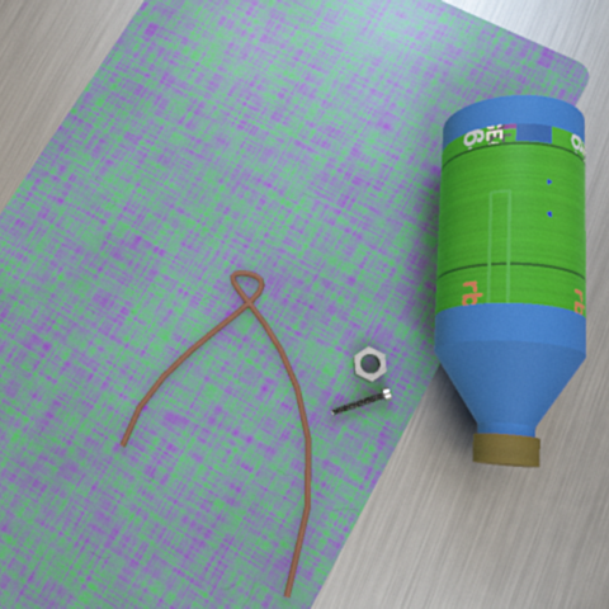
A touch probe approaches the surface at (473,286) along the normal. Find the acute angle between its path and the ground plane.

48 degrees

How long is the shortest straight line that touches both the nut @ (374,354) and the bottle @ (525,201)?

27 millimeters

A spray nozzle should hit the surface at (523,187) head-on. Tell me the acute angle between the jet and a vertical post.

7 degrees

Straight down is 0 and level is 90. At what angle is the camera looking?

13 degrees

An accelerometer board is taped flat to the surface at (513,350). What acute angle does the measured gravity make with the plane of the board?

56 degrees

